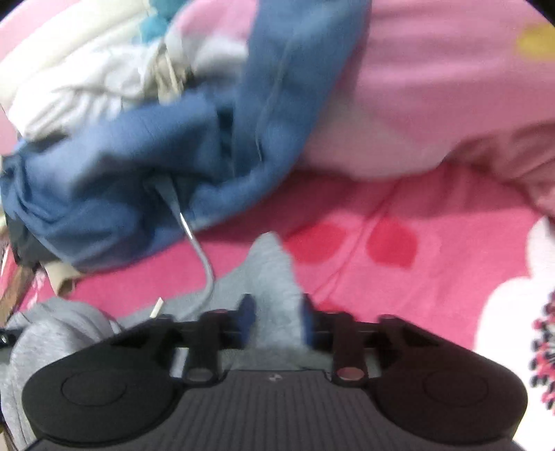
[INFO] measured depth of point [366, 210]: 222 mm.
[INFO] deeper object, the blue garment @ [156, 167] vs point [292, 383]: The blue garment @ [156, 167].
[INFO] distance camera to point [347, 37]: 96 mm.
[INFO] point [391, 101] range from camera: 116 mm.
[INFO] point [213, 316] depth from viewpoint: 90 mm.
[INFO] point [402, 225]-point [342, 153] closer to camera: Point [342, 153].
